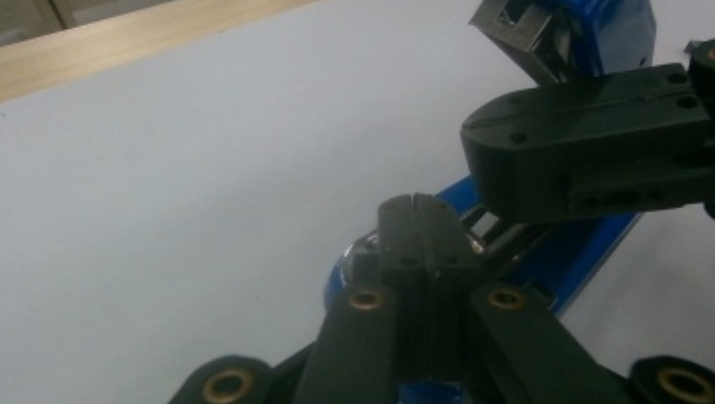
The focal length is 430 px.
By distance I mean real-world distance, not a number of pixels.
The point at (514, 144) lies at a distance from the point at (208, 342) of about 102 mm.
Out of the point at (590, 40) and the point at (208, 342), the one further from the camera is the point at (208, 342).
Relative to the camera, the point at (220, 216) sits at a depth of 158 mm.
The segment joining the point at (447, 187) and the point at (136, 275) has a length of 110 mm.
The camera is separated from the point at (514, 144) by 77 mm.
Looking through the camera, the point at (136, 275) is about 140 mm away.
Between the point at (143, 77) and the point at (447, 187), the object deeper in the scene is the point at (143, 77).
